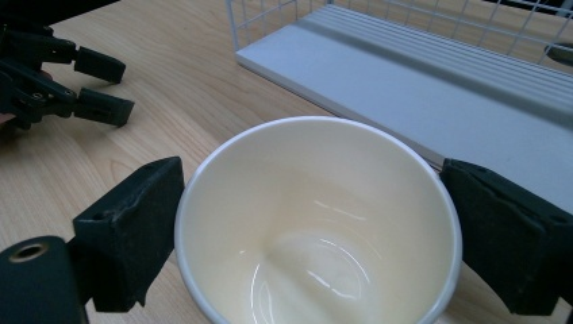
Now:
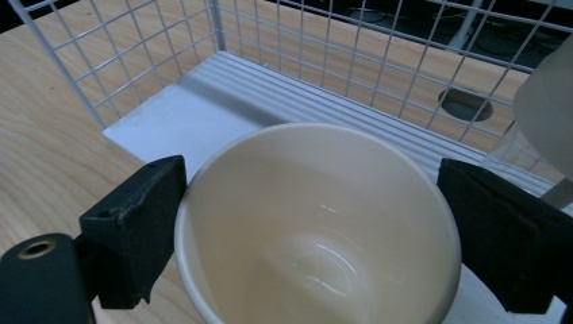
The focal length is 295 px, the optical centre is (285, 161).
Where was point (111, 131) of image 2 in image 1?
[243, 52]
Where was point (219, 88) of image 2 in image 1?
[332, 28]
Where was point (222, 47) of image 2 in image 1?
[330, 2]
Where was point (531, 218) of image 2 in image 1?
on the gripper
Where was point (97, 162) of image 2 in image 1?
[229, 77]
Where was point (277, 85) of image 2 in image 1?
[385, 29]
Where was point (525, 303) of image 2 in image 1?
on the gripper
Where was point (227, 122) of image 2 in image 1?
[343, 50]
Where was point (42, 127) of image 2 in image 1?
[181, 53]
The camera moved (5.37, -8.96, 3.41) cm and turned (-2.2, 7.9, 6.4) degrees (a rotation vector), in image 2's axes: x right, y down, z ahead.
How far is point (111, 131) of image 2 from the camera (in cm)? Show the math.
Match in image 1: (243, 52)
Lens distortion: small
Corrected for the turn = (243, 52) rotated by (2.2, -7.9, -6.4) degrees = (186, 43)
Shift in y = 43 − 131 = -88 px
Pixels from centre = 43 − 161 = -118 px
Depth = (focal length × move down − pixels from centre × move ahead) / shift = (295 × (-8.96) − (-118) × 3.41) / (-88) = (-2643.2 − (-402.38)) / (-88) = -2240.82 / (-88) = 25.5 cm
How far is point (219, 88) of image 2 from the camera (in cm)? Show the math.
Match in image 1: (332, 28)
Lens distortion: small
Corrected for the turn = (332, 28) rotated by (2.2, -7.9, -6.4) degrees = (276, 13)
Shift in y = 13 − 88 = -75 px
Pixels from centre = 13 − 161 = -148 px
Depth = (focal length × move down − pixels from centre × move ahead) / shift = (295 × (-8.96) − (-148) × 3.41) / (-75) = (-2643.2 − (-504.68)) / (-75) = -2138.52 / (-75) = 28.5 cm
